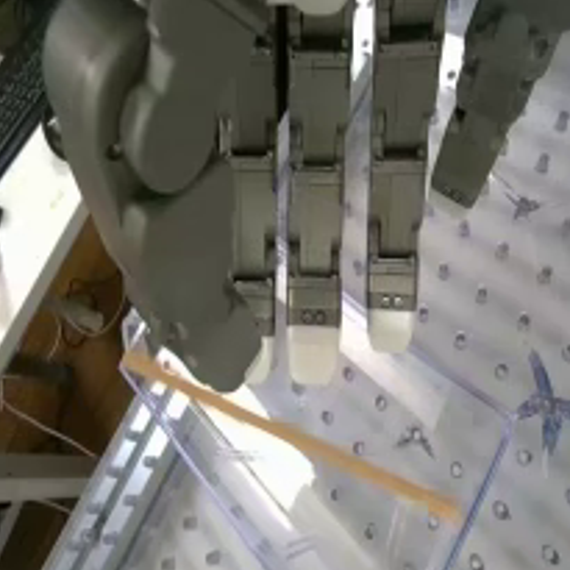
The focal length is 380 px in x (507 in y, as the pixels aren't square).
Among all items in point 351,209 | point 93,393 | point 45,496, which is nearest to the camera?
point 351,209

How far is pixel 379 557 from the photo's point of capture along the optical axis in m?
0.21

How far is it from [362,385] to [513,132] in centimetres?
16.1

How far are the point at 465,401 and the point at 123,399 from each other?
49.85 inches

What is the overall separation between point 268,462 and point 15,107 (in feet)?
2.04

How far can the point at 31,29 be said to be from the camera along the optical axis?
0.65 metres

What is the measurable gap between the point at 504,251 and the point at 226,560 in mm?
233

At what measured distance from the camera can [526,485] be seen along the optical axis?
19.7 cm

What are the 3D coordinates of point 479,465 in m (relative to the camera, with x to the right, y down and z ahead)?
(0.107, 0.075, 0.206)

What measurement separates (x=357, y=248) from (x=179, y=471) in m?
0.18

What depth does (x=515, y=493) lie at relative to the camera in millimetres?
198

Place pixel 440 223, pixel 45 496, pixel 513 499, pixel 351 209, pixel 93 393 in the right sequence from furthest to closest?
pixel 93 393, pixel 45 496, pixel 351 209, pixel 440 223, pixel 513 499

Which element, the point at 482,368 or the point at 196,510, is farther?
the point at 196,510

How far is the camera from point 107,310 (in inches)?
55.46

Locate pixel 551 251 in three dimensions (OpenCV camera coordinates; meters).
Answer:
(0.158, -0.015, 0.218)

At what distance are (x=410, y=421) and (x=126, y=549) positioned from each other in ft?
0.72

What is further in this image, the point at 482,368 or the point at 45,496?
the point at 45,496

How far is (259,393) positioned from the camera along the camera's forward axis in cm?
26.9

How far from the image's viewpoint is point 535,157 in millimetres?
236

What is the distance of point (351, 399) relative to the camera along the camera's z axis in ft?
0.80

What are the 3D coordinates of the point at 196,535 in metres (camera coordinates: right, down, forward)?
(-0.062, 0.131, 0.267)

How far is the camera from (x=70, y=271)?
1524 mm

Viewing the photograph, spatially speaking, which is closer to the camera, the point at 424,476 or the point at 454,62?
the point at 424,476
